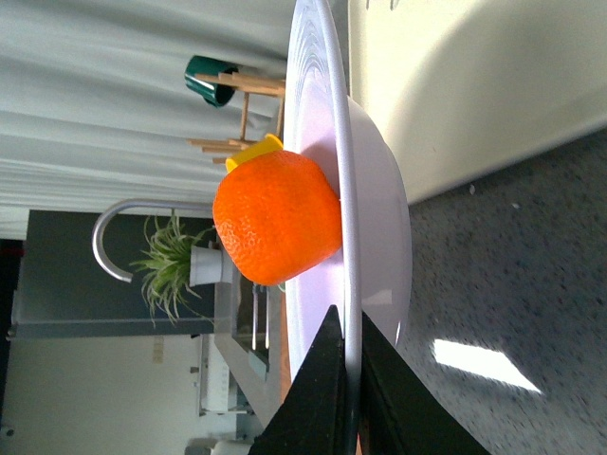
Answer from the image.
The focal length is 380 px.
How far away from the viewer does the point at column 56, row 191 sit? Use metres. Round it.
About 1.32 metres.
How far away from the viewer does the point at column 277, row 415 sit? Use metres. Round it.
About 0.06 metres.
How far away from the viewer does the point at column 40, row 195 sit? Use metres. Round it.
About 1.38 metres.
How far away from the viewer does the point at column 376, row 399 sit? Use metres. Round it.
About 0.07 metres.
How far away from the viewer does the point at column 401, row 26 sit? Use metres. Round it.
About 0.29 metres.
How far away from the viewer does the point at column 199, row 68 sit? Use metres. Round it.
About 0.59 metres.
